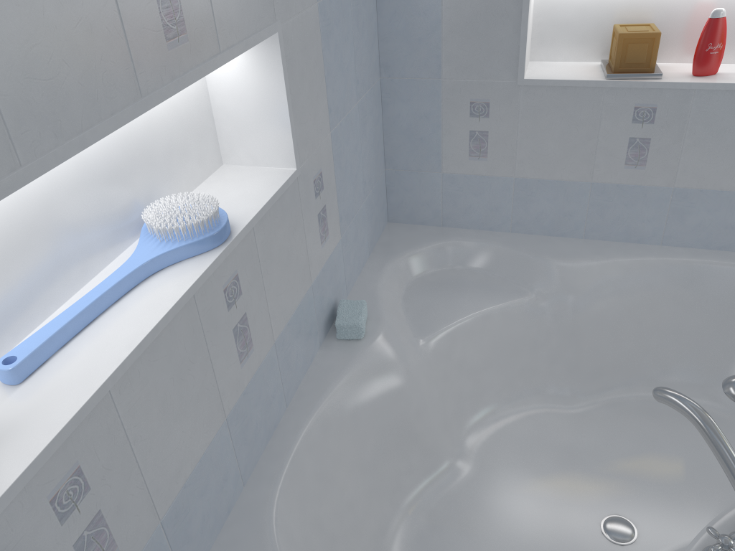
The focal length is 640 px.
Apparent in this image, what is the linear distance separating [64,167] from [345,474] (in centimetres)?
104

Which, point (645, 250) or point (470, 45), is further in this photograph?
point (645, 250)

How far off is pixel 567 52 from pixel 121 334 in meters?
1.73

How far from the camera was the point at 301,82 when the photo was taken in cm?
151

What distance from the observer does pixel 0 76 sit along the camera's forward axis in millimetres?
712

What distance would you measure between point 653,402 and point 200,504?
5.16 feet

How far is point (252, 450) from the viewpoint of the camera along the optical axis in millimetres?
1466

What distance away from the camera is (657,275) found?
2123 mm

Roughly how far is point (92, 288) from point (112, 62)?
39 cm

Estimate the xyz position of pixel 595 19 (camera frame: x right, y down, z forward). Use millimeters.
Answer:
(727, -819, 2031)

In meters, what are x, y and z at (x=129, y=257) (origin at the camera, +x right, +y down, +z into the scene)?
(-0.44, -0.03, 1.16)

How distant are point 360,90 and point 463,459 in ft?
3.91

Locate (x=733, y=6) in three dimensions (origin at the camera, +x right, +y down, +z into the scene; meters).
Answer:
(1.10, -0.81, 1.91)

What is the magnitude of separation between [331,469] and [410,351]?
0.45 metres

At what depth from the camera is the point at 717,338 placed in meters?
2.12

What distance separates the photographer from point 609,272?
2.13 m

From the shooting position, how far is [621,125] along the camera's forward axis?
2001 millimetres

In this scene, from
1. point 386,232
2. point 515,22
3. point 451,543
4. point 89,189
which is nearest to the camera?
point 89,189

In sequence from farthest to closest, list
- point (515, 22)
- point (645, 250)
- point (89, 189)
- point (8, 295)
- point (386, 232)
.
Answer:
point (386, 232), point (645, 250), point (515, 22), point (89, 189), point (8, 295)

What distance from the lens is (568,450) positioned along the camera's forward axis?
200 cm

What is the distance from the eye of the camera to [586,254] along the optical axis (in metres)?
2.17

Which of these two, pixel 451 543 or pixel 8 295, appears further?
pixel 451 543

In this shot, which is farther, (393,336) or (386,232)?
(386,232)
